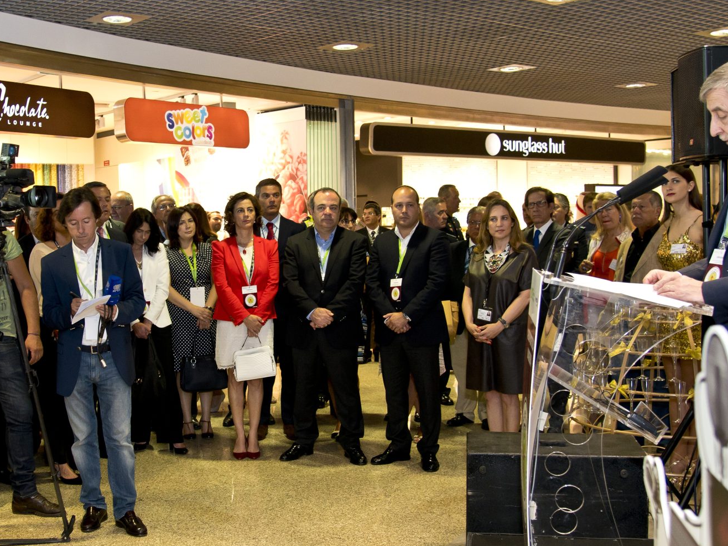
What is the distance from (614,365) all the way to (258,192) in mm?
3925

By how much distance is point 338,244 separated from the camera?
5535 millimetres

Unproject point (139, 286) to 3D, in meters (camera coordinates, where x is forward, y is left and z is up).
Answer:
(4.20, 1.09, -0.06)

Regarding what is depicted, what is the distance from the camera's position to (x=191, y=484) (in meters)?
4.95

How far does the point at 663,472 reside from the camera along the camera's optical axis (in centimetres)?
113

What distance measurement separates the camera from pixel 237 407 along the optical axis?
5.60 metres

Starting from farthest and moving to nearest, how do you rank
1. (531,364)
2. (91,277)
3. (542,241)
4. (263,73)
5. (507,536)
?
(263,73) > (542,241) > (91,277) > (507,536) > (531,364)

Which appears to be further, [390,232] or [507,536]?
[390,232]

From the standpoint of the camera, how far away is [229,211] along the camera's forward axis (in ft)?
18.4

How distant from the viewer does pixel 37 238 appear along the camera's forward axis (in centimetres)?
510

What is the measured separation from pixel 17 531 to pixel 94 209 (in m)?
1.62

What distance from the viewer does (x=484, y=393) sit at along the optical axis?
589cm

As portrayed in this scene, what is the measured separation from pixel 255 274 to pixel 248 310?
23cm

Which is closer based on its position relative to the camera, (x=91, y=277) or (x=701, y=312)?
(x=701, y=312)

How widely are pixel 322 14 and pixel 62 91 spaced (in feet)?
6.54

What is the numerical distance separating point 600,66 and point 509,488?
6.67m

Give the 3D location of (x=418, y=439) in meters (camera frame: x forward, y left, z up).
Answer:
(6.09, -0.35, -1.12)

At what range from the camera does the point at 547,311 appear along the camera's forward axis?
2.44m

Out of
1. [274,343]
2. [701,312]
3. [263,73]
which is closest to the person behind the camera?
[701,312]

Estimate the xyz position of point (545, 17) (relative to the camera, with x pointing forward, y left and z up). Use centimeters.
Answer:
(685, -131, 189)

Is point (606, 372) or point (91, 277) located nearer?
point (606, 372)

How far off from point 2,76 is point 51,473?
19.0 ft

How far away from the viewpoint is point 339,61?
8111mm
